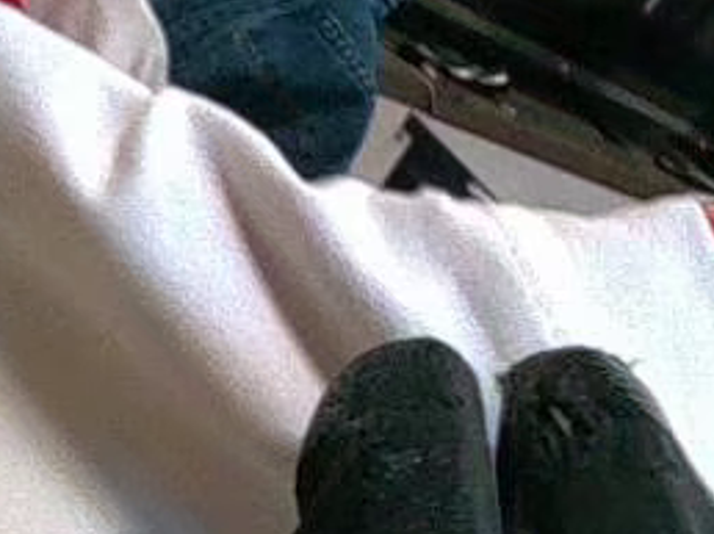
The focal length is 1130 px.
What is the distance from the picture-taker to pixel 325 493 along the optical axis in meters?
0.073

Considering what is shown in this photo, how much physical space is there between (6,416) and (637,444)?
6.8 cm

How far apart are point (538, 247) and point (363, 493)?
0.055 meters

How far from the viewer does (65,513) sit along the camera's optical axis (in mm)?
116

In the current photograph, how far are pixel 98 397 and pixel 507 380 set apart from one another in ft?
0.142

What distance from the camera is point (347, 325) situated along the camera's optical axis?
109mm

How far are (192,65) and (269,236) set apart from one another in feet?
1.672

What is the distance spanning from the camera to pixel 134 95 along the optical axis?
114mm

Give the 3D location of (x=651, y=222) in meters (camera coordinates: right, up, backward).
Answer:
(0.034, 0.005, -0.130)

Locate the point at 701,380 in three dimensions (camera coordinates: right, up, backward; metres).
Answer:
(0.038, -0.013, -0.122)

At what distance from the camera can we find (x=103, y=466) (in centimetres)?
11.6

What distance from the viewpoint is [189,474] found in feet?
0.365

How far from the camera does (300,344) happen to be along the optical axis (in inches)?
4.34

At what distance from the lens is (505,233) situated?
0.389 ft

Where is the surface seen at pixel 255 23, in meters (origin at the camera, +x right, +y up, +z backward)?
(-0.052, 0.127, -0.596)

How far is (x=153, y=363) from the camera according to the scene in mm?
110
